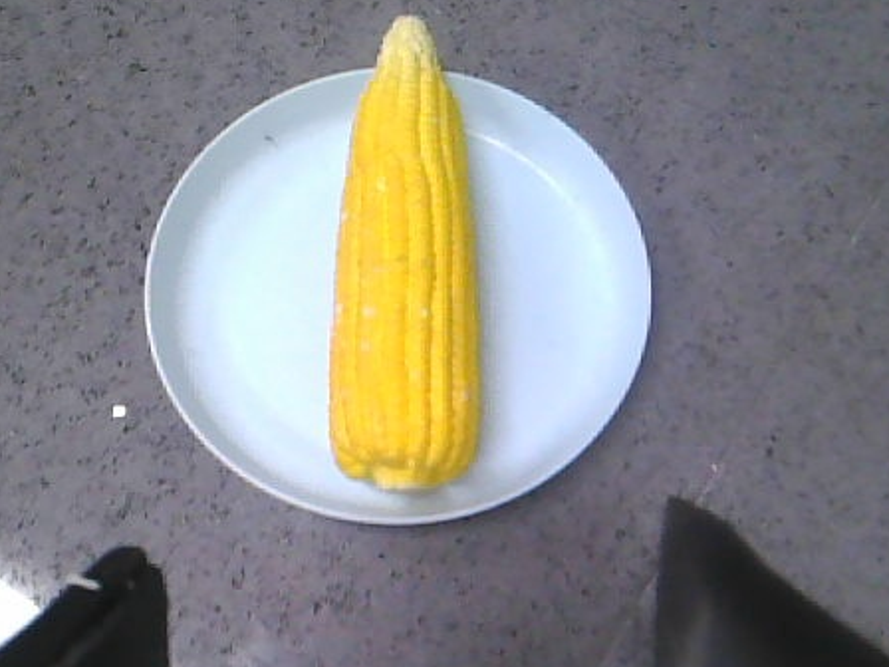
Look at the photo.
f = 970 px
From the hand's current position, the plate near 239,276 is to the left.
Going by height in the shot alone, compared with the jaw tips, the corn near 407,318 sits higher.
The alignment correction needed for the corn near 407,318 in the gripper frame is 0.002 m to the left and 0.034 m down.
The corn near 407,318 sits 0.208 m from the gripper's fingertips.
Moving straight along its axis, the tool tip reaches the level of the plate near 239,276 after 0.262 m.
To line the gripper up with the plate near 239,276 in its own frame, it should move 0.066 m to the left and 0.036 m down.
